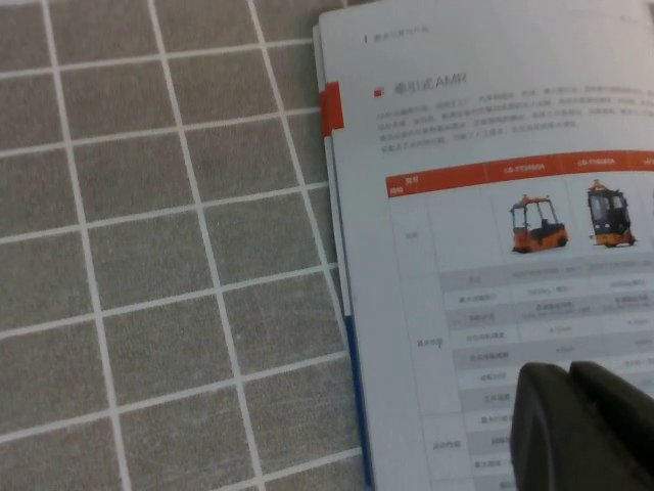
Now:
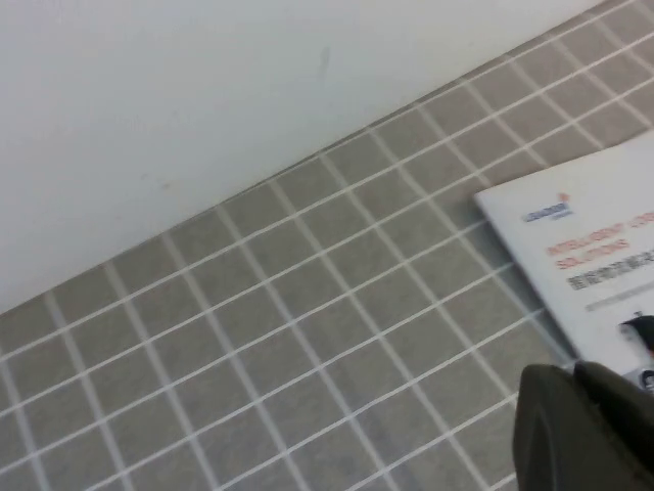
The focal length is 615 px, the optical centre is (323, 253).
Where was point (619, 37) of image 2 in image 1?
out of view
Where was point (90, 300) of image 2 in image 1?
out of view
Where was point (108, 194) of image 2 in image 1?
out of view
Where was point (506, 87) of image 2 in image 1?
out of view
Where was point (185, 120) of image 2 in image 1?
out of view
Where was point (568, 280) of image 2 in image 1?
out of view
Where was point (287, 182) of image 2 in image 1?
out of view
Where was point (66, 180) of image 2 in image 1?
out of view
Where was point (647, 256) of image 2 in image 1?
out of view
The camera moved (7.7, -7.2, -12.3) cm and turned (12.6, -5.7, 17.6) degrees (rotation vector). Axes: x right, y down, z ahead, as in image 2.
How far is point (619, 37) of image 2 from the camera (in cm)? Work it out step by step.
Match in image 1: out of view, so can't triangulate
Estimated depth ~ 64.2 cm
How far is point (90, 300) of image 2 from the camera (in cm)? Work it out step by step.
Match in image 1: out of view, so can't triangulate
Estimated depth ~ 50.2 cm
